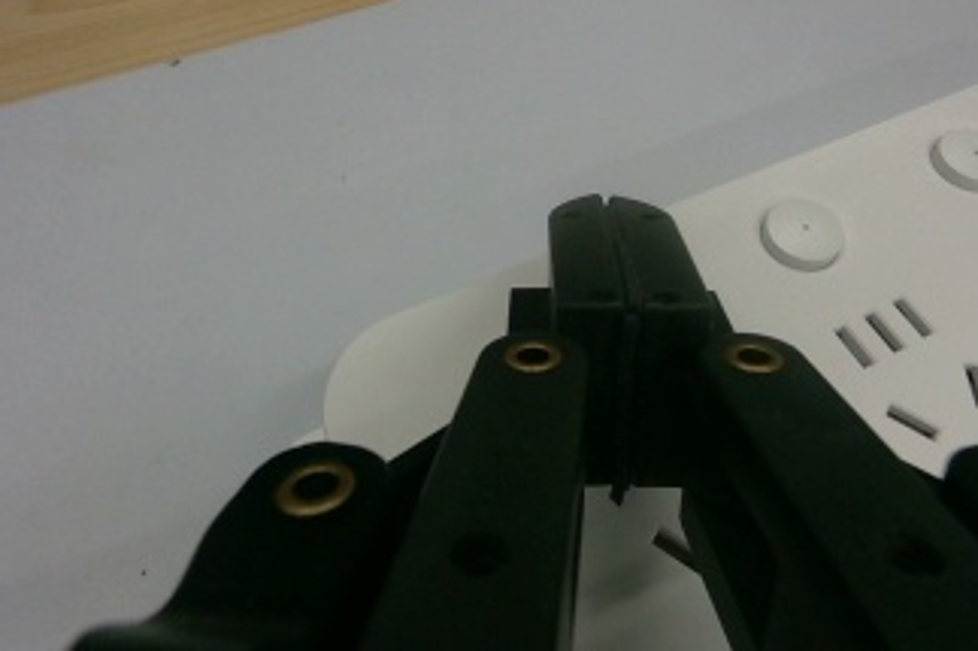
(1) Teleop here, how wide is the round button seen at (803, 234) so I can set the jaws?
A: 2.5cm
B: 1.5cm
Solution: B
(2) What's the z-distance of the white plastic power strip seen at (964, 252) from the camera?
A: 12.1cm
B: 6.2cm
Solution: A
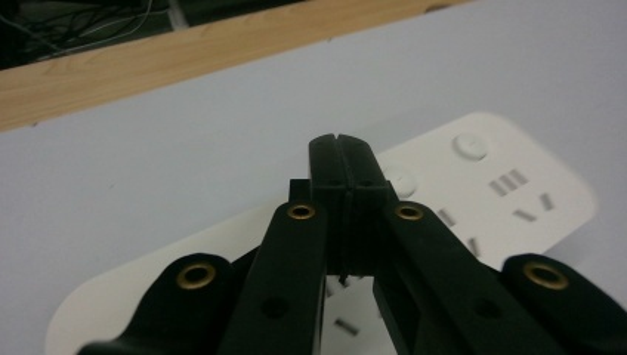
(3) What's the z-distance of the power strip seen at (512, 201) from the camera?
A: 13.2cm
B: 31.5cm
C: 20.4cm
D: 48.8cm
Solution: A
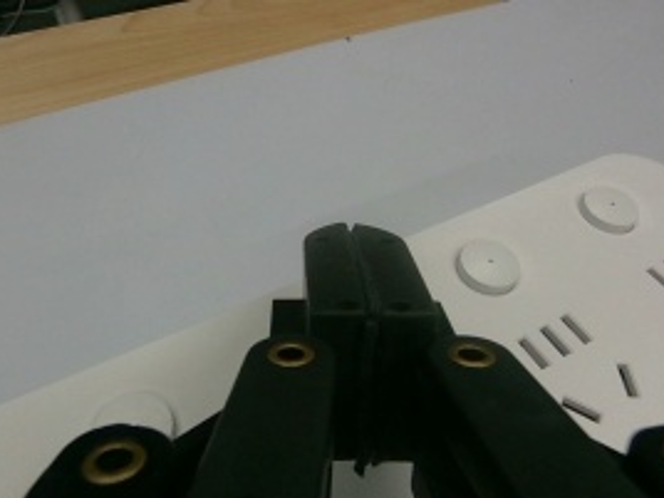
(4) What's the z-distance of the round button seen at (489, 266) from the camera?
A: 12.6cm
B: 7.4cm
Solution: A
